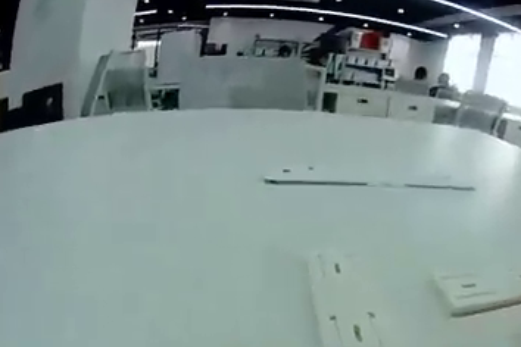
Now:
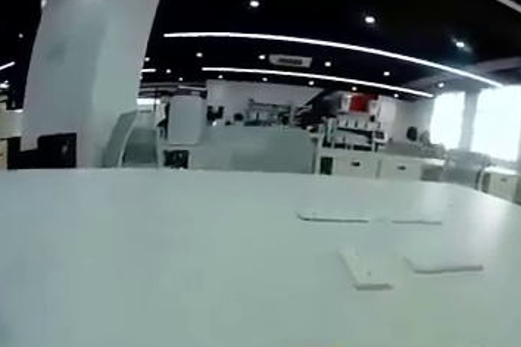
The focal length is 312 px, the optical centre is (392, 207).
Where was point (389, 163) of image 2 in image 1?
[399, 102]
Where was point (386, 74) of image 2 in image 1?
[400, 11]
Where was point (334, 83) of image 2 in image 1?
[345, 19]
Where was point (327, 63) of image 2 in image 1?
out of view
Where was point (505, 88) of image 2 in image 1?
out of view
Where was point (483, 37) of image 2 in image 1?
out of view
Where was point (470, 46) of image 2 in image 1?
out of view
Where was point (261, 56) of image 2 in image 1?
out of view
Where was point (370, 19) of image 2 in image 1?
out of view
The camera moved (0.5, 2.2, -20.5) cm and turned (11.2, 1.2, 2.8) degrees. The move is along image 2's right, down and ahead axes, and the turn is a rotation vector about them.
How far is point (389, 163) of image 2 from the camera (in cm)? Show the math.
Match in image 1: (399, 102)
Lens distortion: small
Corrected for the turn = (399, 102) rotated by (-11.2, -1.2, -2.8) degrees = (389, 166)
Parallax in y = 166 − 163 = 3 px, too small to triangulate
Depth by eye ≈ 270.7 cm
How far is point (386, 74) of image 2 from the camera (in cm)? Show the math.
Match in image 1: (400, 11)
Lens distortion: too large to triangulate
Depth by eye ≈ 567.4 cm
